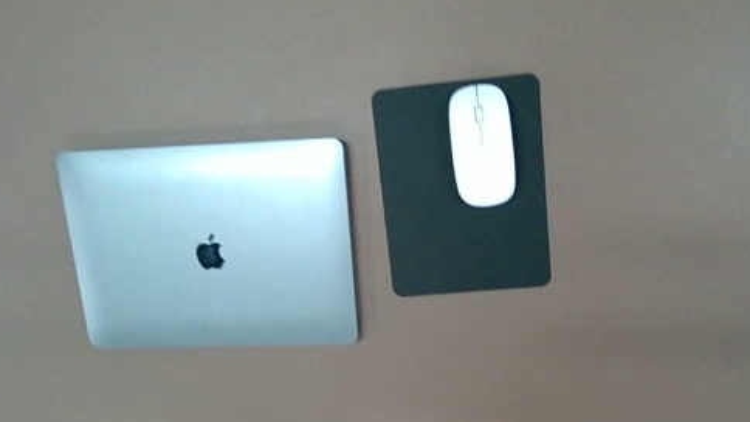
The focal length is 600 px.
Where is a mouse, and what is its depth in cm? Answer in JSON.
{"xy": [482, 146], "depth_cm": 57.8}
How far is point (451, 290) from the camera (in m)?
0.63
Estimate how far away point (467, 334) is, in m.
0.64
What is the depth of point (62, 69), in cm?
60.2
